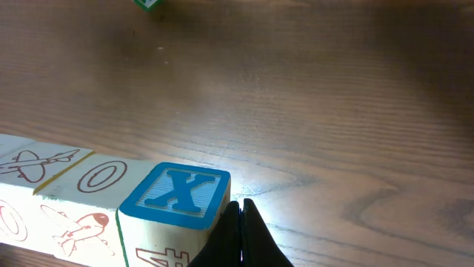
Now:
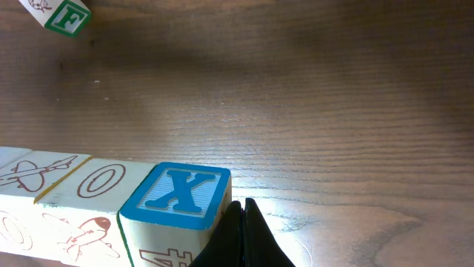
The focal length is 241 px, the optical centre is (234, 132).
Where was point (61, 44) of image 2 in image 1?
[136, 16]
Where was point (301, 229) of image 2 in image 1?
[305, 185]
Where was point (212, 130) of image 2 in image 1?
[247, 99]
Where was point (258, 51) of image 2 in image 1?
[292, 41]
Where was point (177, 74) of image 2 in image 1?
[225, 51]
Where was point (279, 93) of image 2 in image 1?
[303, 76]
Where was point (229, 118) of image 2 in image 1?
[261, 90]
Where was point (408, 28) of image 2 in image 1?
[410, 39]
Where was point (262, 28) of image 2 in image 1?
[298, 24]
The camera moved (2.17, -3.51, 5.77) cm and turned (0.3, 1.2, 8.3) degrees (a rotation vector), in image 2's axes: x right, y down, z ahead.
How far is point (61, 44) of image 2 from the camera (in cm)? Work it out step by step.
Match in image 1: (136, 16)
Lens distortion: small
Corrected for the turn = (136, 16) rotated by (-0.3, -1.2, -8.3) degrees = (115, 32)
Parallax in x = 115 - 61 = 54 px
Pixels from centre = 115 - 234 = -119 px
Depth = (focal length · move right - pixels from centre · move ahead) / parallax = (241 · 2.17 - (-119) · 5.77) / 54 = (522.97 - (-686.63)) / 54 = 1209.6 / 54 = 22.4 cm
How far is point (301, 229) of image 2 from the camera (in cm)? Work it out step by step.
Match in image 1: (305, 185)
Lens distortion: small
Corrected for the turn = (305, 185) rotated by (-0.3, -1.2, -8.3) degrees = (307, 176)
Parallax in y = 176 - 229 = -53 px
Pixels from centre = 176 - 132 = 44 px
Depth = (focal length · move down - pixels from centre · move ahead) / parallax = (241 · (-3.51) - 44 · 5.77) / (-53) = (-845.91 - 253.88) / (-53) = -1099.79 / (-53) = 20.8 cm
